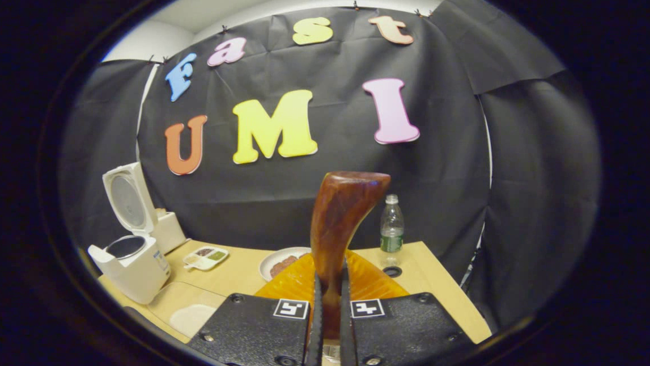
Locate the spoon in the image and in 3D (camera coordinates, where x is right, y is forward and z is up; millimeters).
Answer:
(340, 221), at (7, 86, -21)

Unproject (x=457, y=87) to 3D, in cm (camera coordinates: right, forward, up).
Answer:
(56.1, 51.6, 46.2)

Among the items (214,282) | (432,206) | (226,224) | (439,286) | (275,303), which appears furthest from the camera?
(226,224)

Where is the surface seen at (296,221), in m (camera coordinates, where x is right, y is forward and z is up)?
(-0.111, 0.680, -0.165)

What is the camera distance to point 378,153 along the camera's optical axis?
61.9 cm

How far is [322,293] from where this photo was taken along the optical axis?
0.094 metres

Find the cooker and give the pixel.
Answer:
(130, 255)

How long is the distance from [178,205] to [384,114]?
1.016 m

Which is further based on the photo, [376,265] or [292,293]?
[376,265]

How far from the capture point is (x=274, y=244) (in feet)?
2.300

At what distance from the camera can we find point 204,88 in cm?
63.2

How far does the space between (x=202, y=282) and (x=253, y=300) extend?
522 mm

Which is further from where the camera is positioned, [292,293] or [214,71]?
[214,71]

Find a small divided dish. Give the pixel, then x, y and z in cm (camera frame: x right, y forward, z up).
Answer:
(207,257), at (-42.6, 50.3, -30.5)

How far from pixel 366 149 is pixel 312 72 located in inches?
16.96

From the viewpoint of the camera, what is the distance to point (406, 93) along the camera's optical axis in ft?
1.869

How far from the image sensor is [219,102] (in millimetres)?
654

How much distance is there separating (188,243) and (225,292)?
0.473 metres

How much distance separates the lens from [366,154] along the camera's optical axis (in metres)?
0.626

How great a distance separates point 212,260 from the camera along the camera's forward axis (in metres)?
0.486
